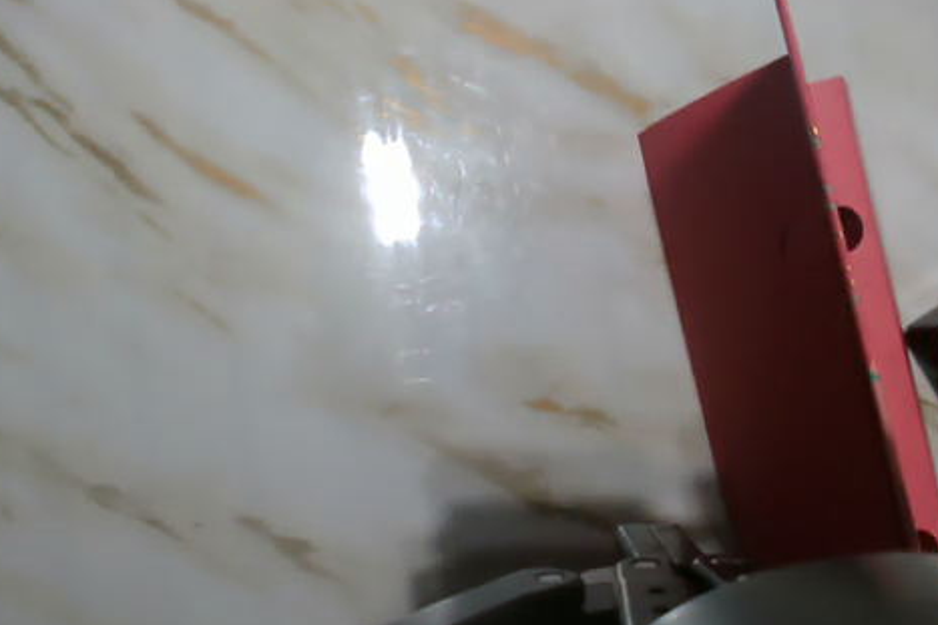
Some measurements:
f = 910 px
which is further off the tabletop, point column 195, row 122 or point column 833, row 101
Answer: Point column 833, row 101
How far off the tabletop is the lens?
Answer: 43.7cm
